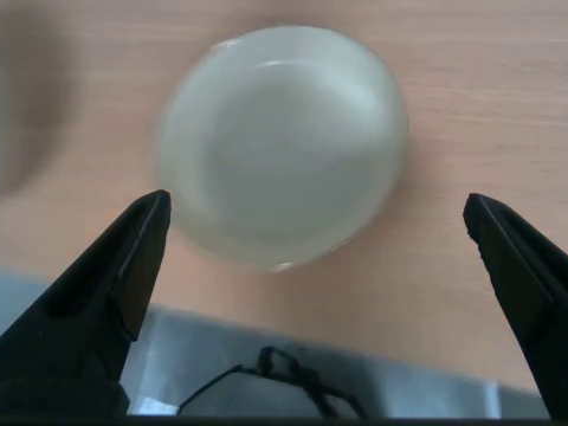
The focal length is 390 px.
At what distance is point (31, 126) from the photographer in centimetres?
30.2

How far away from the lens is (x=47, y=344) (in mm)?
68

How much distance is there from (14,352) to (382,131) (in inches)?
7.65

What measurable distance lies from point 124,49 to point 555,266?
0.304 m

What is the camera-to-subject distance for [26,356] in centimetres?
6.6

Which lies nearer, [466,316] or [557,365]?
[557,365]

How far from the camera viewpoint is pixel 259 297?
228mm

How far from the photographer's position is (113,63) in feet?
0.955

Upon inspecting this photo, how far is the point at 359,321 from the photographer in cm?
20.9

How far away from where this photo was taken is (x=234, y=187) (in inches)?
9.38

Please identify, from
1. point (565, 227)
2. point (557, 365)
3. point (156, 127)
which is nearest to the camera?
point (557, 365)

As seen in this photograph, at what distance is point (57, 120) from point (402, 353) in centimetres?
29.0

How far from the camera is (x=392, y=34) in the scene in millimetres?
235

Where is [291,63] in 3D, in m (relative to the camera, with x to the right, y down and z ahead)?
(0.005, -0.093, 0.240)

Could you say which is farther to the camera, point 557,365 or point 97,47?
point 97,47

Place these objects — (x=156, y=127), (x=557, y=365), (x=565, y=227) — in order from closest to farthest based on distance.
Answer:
(x=557, y=365), (x=565, y=227), (x=156, y=127)

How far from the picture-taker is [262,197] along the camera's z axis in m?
0.233

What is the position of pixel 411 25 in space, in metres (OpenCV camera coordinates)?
(0.078, -0.114, 0.233)

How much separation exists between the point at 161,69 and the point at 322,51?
0.121m

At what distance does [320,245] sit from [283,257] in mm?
21

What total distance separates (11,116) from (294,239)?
0.845 feet

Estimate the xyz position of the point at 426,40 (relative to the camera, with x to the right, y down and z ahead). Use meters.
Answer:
(0.086, -0.103, 0.229)

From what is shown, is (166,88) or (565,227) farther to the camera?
(166,88)
